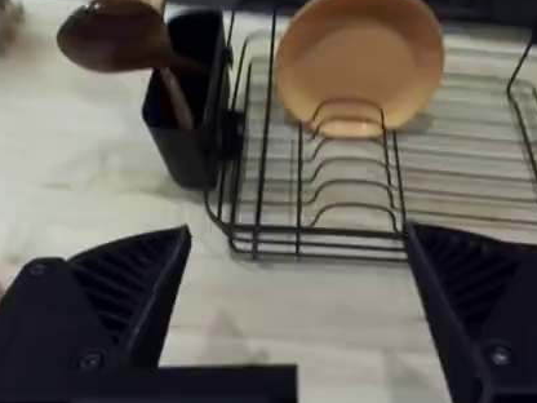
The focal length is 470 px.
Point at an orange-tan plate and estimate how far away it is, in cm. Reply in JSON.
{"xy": [359, 58], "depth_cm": 50.6}
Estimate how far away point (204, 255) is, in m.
0.46
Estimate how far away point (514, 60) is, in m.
0.65
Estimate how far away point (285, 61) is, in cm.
50.2
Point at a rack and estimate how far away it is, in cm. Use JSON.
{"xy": [486, 169], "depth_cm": 54.2}
